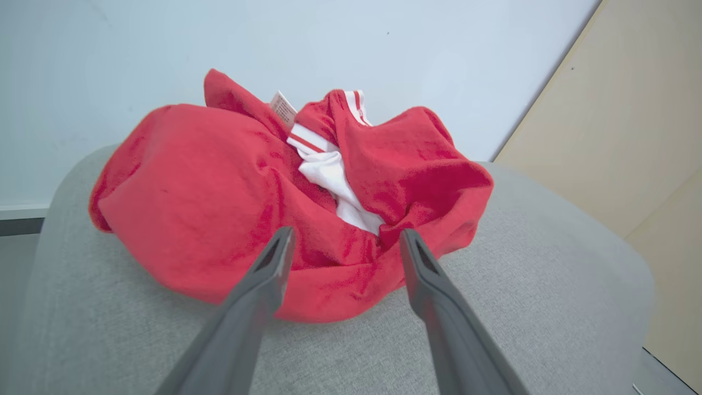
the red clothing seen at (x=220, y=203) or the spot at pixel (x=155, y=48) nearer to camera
The red clothing seen at (x=220, y=203)
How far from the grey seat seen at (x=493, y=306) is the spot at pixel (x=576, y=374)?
0.079 metres
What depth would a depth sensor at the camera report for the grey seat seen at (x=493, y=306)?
0.226 metres
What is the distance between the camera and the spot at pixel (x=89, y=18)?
0.369 metres
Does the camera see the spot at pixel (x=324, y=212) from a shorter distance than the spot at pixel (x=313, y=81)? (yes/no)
Yes
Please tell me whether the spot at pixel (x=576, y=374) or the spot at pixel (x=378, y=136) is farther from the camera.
The spot at pixel (x=576, y=374)
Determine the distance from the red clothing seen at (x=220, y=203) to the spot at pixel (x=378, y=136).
0.102 metres
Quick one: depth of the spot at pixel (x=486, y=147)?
1.198 metres
